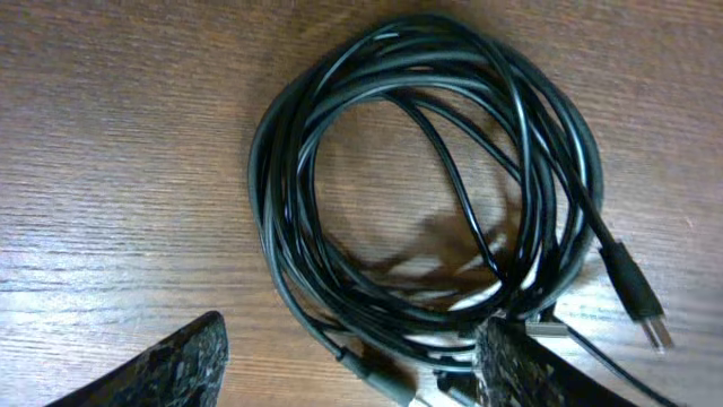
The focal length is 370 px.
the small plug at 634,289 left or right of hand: right
